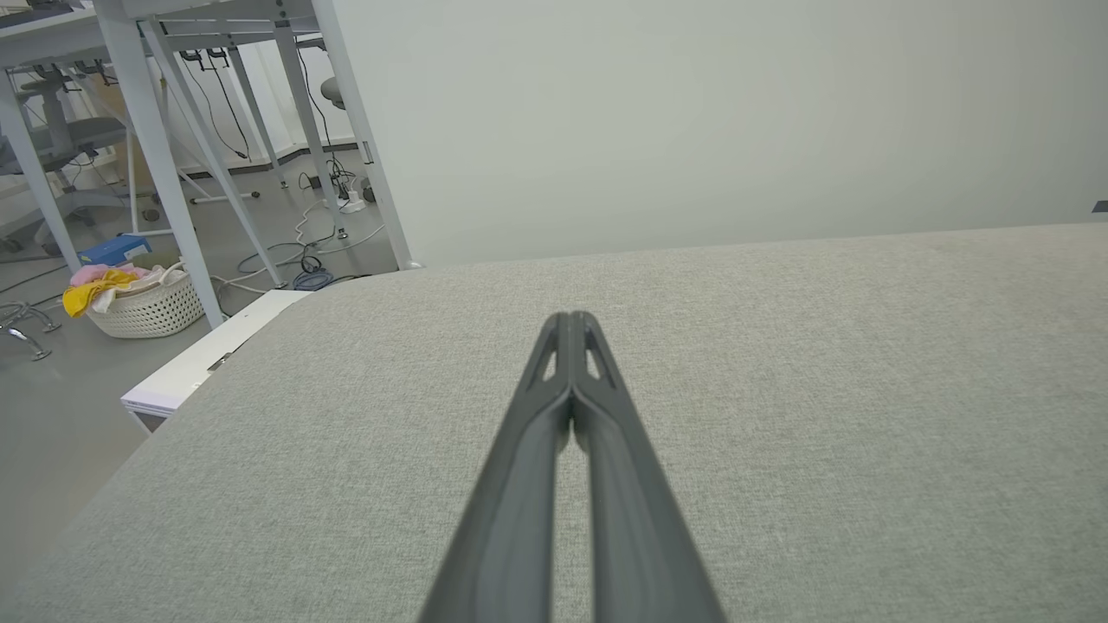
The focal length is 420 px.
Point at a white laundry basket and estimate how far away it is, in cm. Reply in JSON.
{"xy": [144, 303], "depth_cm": 105.5}
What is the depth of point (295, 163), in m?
2.63
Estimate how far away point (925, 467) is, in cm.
20.8
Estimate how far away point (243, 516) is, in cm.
23.6
